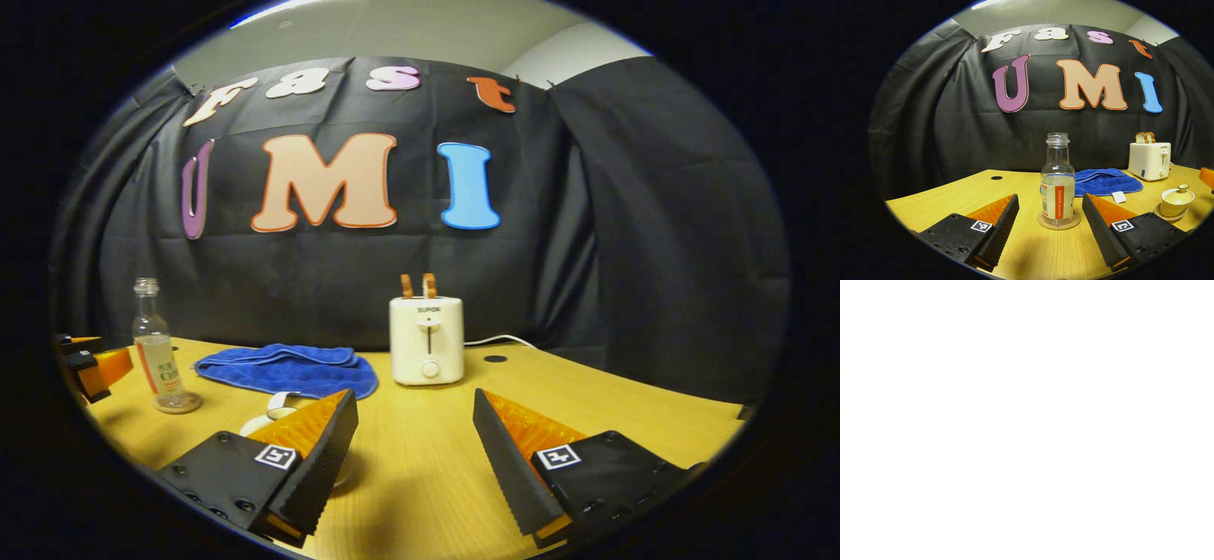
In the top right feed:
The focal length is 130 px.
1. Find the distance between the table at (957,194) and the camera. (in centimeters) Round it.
30 cm
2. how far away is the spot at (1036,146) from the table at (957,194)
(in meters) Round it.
0.40 m
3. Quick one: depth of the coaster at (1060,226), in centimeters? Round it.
16 cm
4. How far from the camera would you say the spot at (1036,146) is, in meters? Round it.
0.57 m
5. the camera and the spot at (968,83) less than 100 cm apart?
yep
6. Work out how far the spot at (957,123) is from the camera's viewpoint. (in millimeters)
655 mm
